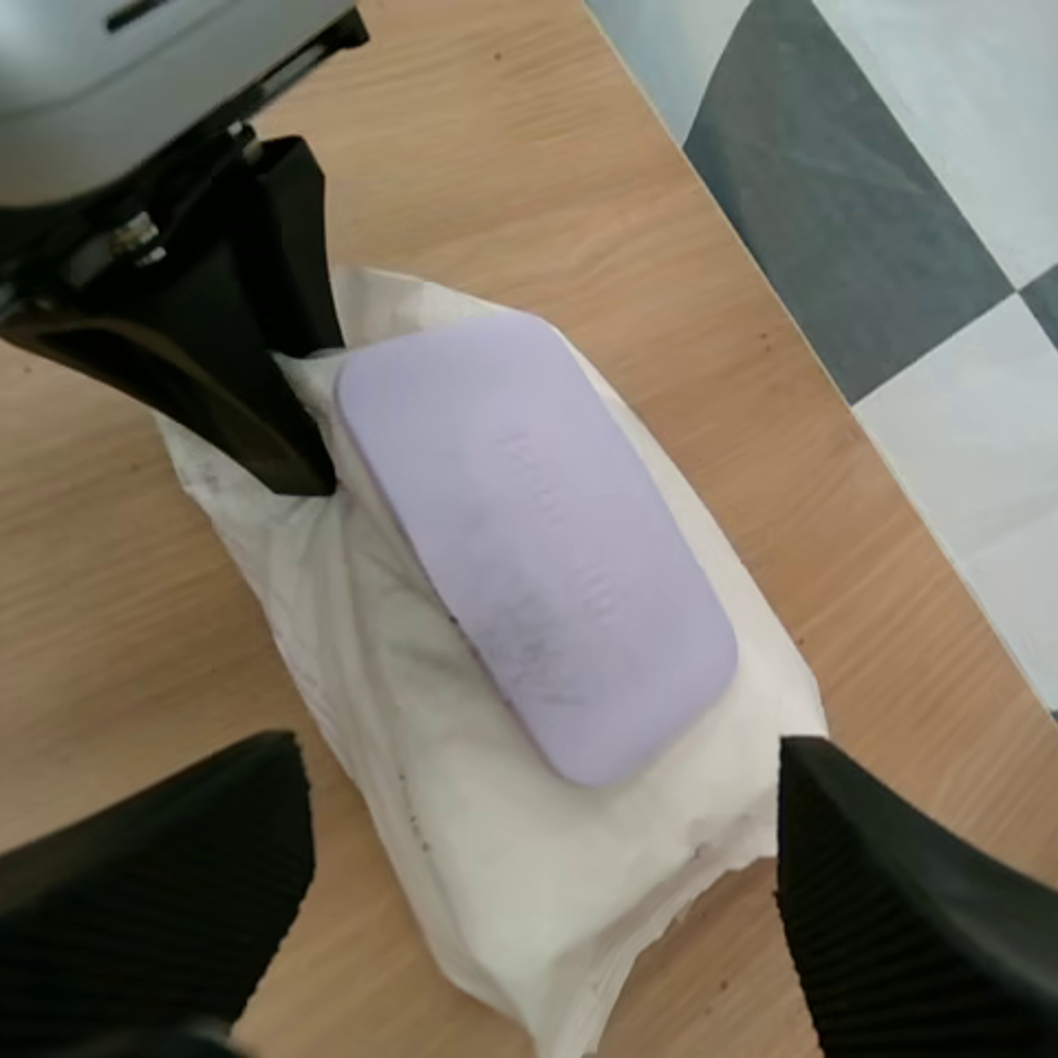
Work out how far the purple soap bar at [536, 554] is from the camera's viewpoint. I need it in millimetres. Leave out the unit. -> 202
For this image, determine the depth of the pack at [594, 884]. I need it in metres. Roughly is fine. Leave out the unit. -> 0.19
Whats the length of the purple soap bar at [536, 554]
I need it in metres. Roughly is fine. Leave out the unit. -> 0.12
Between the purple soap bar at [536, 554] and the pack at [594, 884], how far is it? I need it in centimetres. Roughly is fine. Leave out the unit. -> 8
